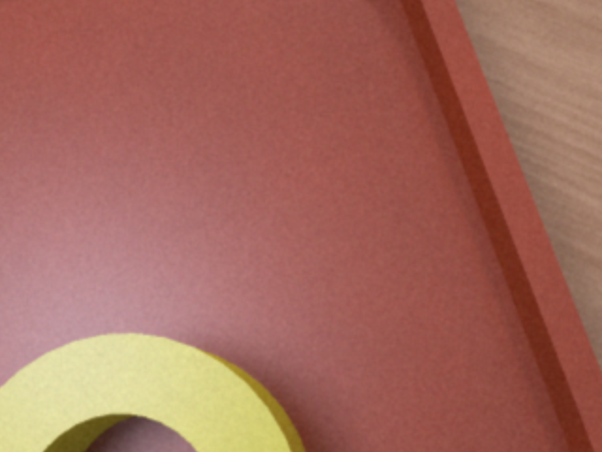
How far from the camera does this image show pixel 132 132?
0.15 m

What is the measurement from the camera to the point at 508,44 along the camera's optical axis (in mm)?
145

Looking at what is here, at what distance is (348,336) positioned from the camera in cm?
13.2

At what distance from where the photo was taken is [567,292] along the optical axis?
115 millimetres

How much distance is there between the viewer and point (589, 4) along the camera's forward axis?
14.6 centimetres

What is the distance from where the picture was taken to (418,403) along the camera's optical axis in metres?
0.13

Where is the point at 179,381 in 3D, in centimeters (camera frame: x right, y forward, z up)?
(-1.8, 11.4, -2.4)

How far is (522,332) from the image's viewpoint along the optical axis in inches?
5.11

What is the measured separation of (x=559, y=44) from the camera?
0.474ft

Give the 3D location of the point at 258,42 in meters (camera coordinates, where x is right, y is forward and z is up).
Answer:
(-0.008, 0.147, 0.035)
